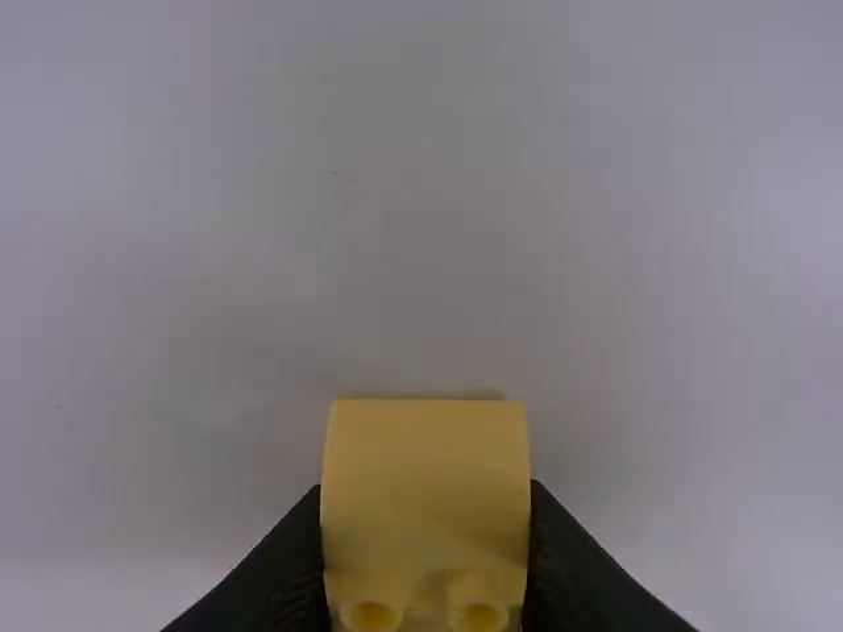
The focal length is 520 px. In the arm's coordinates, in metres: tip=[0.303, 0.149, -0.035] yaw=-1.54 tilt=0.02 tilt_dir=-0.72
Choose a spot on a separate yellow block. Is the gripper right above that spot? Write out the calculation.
Separate yellow block: at (424, 486)
Where the gripper would land: (426, 511)
Offset right in the image ≈ -0.001 m
Offset up in the image ≈ 0.015 m
Image right, in the arm's axes = (cos(yaw), sin(yaw)) = (cos(-1.54), sin(-1.54)) = (0.031, -1.000)
Image up, in the arm's axes = (-sin(yaw), cos(yaw)) = (1.000, 0.031)
Move = offset right × image right + offset up × image up = -0.001 × (0.031, -1.000) + 0.015 × (1.000, 0.031) = (0.015, 0.001) m
Goal = tip + move = (0.303, 0.149) + (0.015, 0.001) = (0.318, 0.150) m
Length of the move = √(0.015² + 0.001²) = 0.015 m
Lined up (within 0.02 m)? 0.015 < 0.02, so yes
